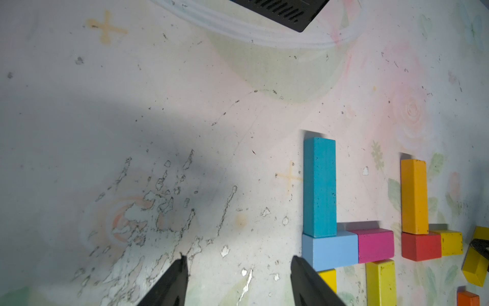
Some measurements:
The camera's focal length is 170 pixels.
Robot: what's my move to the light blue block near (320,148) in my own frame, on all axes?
Right by 7.7 cm; up by 2.3 cm; forward by 9.0 cm.
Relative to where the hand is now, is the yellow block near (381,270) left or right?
Right.
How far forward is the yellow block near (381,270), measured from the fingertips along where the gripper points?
Approximately 5.3 cm.
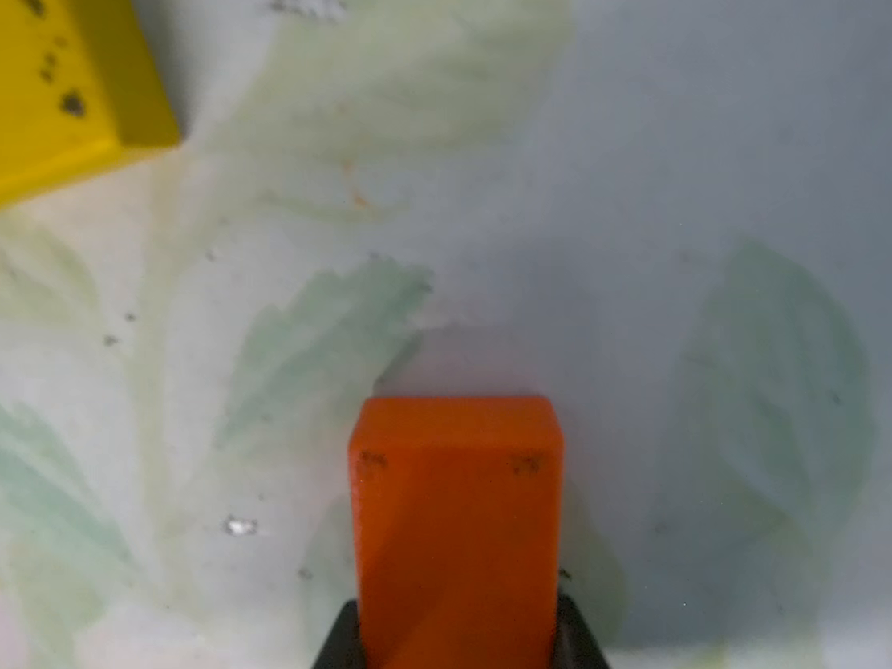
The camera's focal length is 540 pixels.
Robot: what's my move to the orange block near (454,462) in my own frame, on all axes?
Left by 0.2 cm; up by 3.8 cm; back by 0.7 cm.
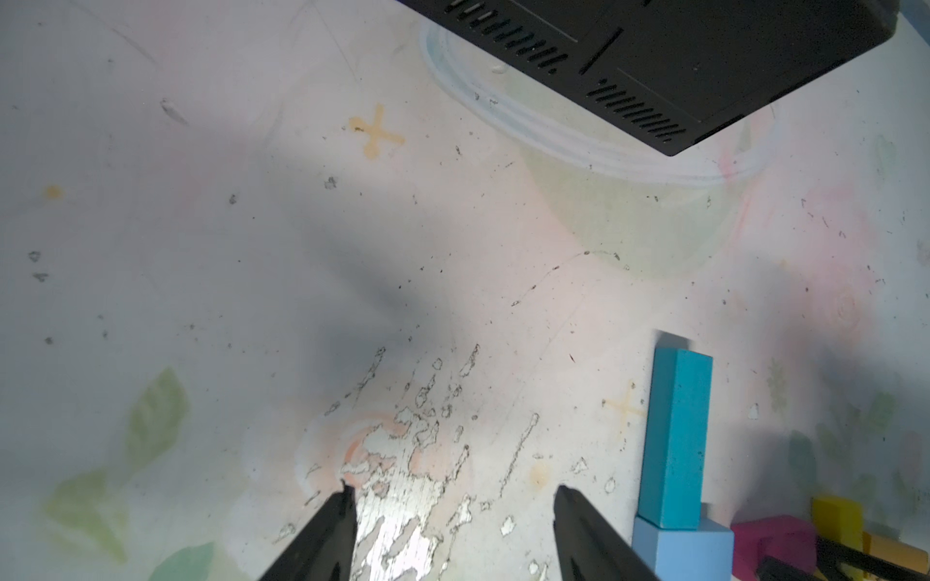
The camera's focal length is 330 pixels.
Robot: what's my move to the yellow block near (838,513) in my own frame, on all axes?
Right by 25.4 cm; down by 12.6 cm; forward by 7.1 cm.
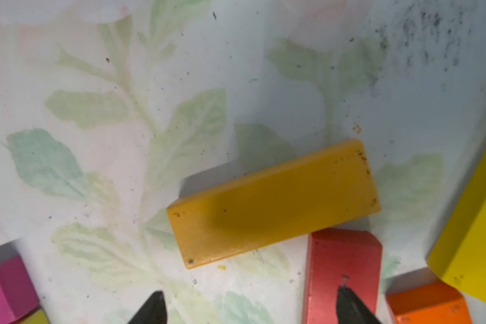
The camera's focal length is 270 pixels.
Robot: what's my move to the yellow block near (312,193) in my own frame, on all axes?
Right by 2.5 cm; up by 1.8 cm; forward by 3.3 cm.
